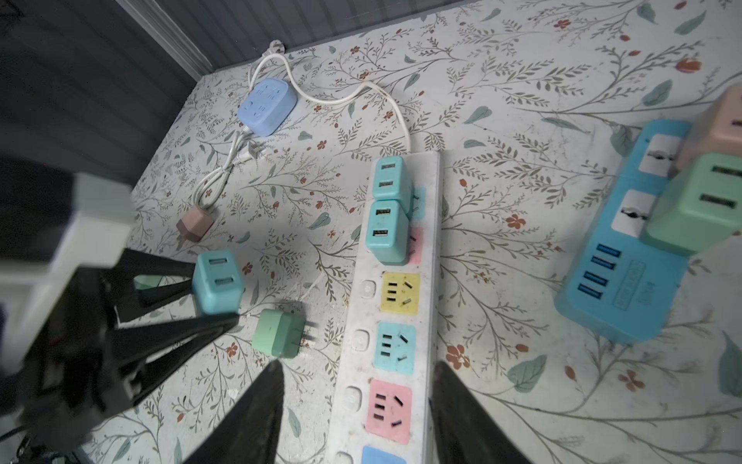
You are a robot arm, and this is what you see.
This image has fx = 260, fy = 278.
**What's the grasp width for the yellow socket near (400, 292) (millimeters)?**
A gripper closing on the yellow socket near (400, 292) needs an opening of about 33mm.

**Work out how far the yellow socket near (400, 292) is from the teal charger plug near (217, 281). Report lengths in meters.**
The yellow socket near (400, 292) and the teal charger plug near (217, 281) are 0.147m apart.

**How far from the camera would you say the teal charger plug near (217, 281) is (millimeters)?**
From the lens, the teal charger plug near (217, 281) is about 190mm away.

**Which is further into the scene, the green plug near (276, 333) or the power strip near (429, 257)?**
Of the pair the green plug near (276, 333) and the power strip near (429, 257), the one farther out is the green plug.

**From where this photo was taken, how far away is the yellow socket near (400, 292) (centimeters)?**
From the lens, the yellow socket near (400, 292) is about 23.1cm away.

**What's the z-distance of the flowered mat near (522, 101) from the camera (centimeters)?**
Looking through the camera, the flowered mat near (522, 101) is about 29.0cm away.

